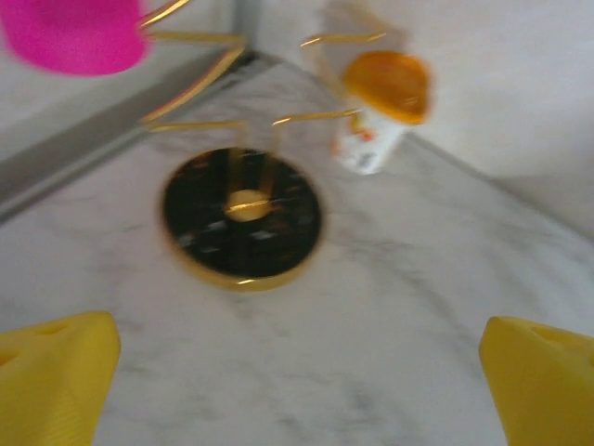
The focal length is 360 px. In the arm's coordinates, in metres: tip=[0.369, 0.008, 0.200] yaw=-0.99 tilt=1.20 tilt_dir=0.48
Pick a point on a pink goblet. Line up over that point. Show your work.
Pink goblet: pixel (74, 32)
Spot straight below the gripper: (228, 437)
Offset right in the image ≈ -0.129 m
Offset up in the image ≈ 0.178 m
Image right, in the arm's axes = (cos(yaw), sin(yaw)) = (cos(-0.99), sin(-0.99)) = (0.549, -0.836)
Image up, in the arm's axes = (-sin(yaw), cos(yaw)) = (0.836, 0.549)
Move = offset right · image right + offset up · image up = -0.129 · (0.549, -0.836) + 0.178 · (0.836, 0.549) = (0.078, 0.206) m
New position = tip + move = (0.369, 0.008) + (0.078, 0.206) = (0.447, 0.214) m
Distance to move = √(0.078² + 0.206²) = 0.220 m
Lined up before the move (within 0.02 m)? 0.220 ≥ 0.02, so no
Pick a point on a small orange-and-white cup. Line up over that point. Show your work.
Small orange-and-white cup: pixel (382, 111)
Spot straight below the gripper: (228, 437)
Offset right in the image ≈ 0.101 m
Offset up in the image ≈ 0.260 m
Image right, in the arm's axes = (cos(yaw), sin(yaw)) = (cos(-0.99), sin(-0.99)) = (0.549, -0.836)
Image up, in the arm's axes = (-sin(yaw), cos(yaw)) = (0.836, 0.549)
Move = offset right · image right + offset up · image up = 0.101 · (0.549, -0.836) + 0.260 · (0.836, 0.549) = (0.273, 0.058) m
New position = tip + move = (0.369, 0.008) + (0.273, 0.058) = (0.642, 0.066) m
Distance to move = √(0.273² + 0.058²) = 0.279 m
Lined up before the move (within 0.02 m)? 0.279 ≥ 0.02, so no
